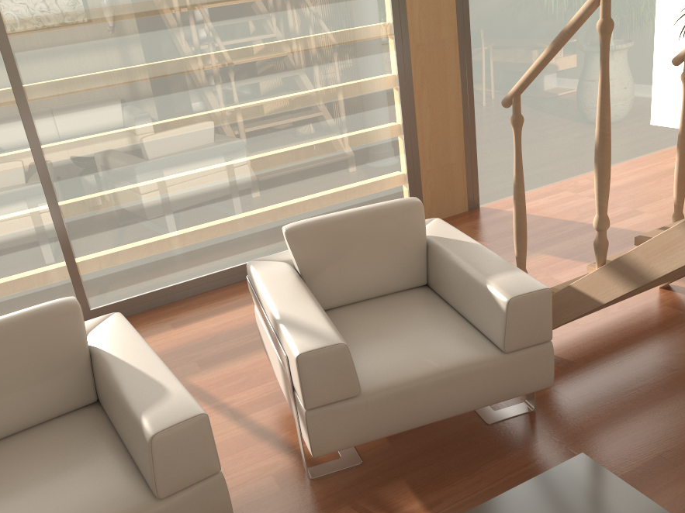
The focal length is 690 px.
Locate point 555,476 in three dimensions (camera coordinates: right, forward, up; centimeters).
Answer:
(57, 184, -59)

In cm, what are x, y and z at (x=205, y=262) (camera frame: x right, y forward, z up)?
(-80, 401, -3)

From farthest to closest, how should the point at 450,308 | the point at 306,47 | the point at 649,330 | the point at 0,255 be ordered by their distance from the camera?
1. the point at 306,47
2. the point at 0,255
3. the point at 649,330
4. the point at 450,308

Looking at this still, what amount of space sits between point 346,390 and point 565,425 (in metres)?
0.89

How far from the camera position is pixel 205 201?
3.91m

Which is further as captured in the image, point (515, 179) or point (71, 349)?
point (515, 179)

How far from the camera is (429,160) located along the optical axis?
453cm

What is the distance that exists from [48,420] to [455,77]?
10.7 ft

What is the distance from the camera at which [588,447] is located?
237 centimetres

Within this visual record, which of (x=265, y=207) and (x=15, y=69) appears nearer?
(x=15, y=69)

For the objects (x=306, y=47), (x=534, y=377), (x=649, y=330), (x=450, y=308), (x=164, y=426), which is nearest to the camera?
(x=164, y=426)

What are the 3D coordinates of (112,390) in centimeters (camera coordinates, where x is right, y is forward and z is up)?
(-70, 207, -40)

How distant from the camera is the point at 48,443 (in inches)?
82.8

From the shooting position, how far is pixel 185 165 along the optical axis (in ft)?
12.5

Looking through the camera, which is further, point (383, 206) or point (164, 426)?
point (383, 206)

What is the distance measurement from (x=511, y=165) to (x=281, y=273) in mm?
2728

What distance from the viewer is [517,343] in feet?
7.51

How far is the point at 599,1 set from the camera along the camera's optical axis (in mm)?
2120

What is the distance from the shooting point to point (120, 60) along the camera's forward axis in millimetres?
3497

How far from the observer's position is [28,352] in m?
2.18

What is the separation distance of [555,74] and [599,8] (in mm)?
560

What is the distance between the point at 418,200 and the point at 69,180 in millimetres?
1875

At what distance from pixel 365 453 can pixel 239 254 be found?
1.89 m
